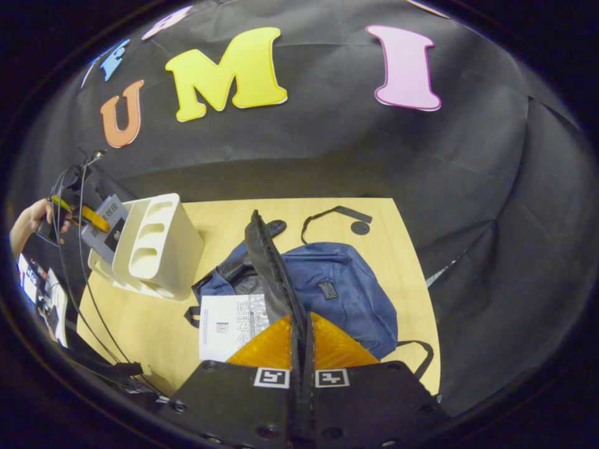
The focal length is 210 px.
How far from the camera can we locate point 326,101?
40.3cm

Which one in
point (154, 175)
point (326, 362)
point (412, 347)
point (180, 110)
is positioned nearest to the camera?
point (326, 362)

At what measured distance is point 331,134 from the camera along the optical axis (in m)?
0.472

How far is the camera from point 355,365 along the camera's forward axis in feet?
0.230

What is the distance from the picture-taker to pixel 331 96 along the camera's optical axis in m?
0.390

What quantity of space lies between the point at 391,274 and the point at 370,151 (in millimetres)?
369

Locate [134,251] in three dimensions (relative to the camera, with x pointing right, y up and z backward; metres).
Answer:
(-0.391, -0.068, -0.349)

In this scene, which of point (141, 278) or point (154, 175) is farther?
point (154, 175)

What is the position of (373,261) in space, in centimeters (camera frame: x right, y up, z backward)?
(18.7, -10.6, -47.4)

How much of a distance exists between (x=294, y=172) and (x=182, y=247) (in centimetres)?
40.0

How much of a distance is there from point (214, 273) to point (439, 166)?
0.686 metres

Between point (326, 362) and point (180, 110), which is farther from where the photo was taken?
point (180, 110)

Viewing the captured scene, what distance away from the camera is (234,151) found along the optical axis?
555mm

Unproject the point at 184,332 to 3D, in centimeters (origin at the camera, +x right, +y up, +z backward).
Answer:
(-27.3, -28.4, -34.6)

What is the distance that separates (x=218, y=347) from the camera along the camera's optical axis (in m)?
0.277

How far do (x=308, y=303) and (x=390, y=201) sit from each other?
0.482m

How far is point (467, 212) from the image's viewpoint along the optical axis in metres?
0.510

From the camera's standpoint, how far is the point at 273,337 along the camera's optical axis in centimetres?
10.0

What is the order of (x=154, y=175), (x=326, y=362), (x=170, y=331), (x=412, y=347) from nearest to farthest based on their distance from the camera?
1. (x=326, y=362)
2. (x=412, y=347)
3. (x=170, y=331)
4. (x=154, y=175)

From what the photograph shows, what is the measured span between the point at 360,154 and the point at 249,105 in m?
0.344

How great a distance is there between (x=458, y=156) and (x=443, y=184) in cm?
12.0

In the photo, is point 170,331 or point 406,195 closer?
point 170,331

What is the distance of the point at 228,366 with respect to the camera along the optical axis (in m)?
0.061
